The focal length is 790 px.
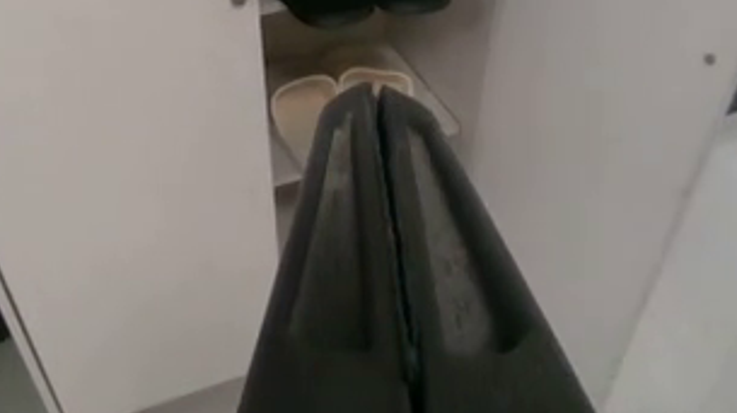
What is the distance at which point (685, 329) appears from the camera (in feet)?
4.170

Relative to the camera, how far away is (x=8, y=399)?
38.09 inches

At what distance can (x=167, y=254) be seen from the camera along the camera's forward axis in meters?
0.691

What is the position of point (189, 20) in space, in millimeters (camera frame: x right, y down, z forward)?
(-128, -133, 551)

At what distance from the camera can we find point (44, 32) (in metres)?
0.510

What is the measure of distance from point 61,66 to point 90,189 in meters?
0.115

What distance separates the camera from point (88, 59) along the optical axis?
1.758 feet

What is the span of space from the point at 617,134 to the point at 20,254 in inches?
19.46

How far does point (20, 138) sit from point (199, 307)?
0.863 feet

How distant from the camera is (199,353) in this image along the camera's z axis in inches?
31.48

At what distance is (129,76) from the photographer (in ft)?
1.830

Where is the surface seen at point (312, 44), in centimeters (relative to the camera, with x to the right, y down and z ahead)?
(-6.5, -18.9, 90.8)

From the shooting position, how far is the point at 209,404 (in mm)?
990

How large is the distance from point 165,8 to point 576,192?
398 millimetres

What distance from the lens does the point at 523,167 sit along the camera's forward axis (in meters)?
0.783

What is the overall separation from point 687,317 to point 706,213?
0.715 feet

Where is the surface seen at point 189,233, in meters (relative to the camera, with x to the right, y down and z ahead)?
(-0.156, 0.023, 0.683)

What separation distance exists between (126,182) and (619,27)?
1.318ft
